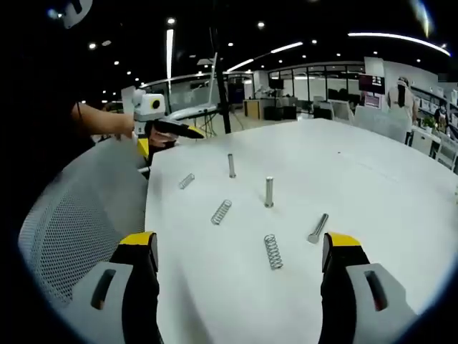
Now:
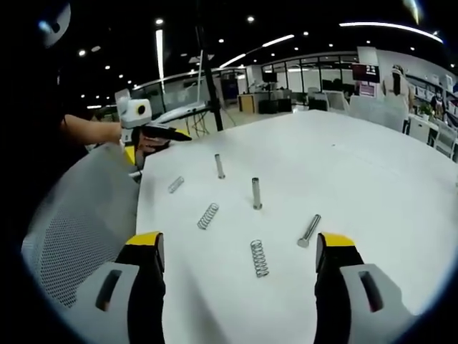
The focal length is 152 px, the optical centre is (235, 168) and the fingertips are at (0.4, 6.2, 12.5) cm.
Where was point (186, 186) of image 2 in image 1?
[196, 184]
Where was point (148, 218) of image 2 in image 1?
[156, 213]
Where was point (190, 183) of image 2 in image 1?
[201, 181]
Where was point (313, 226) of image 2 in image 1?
[321, 224]
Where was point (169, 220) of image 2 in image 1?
[180, 215]
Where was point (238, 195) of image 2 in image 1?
[250, 194]
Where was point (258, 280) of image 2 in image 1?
[272, 273]
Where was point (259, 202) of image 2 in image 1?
[271, 201]
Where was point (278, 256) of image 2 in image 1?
[290, 251]
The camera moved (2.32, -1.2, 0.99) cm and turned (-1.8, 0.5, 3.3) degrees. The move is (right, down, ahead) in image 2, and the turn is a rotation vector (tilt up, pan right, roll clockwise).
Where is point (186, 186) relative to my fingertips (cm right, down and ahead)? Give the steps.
Same point in image 1: (196, 184)
Lens distortion: too large to triangulate
Depth ≈ 35.2 cm
Right of the camera ≈ -11.9 cm
Down from the camera ≈ 4.3 cm
From the fingertips = (right, down, depth) − fingertips = (-11.9, 4.3, 35.2) − (0.4, 6.2, 12.5) = (-12.3, -1.9, 22.7) cm
Between the fingers? no
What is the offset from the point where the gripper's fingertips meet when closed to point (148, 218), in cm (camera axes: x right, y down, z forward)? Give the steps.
Same point in image 1: (156, 213)
Lens distortion: too large to triangulate
Depth ≈ 26.4 cm
Right of the camera ≈ -18.0 cm
Down from the camera ≈ 10.2 cm
From the fingertips = (right, down, depth) − fingertips = (-18.0, 10.2, 26.4) − (0.4, 6.2, 12.5) = (-18.4, 4.0, 13.9) cm
Between the fingers? no
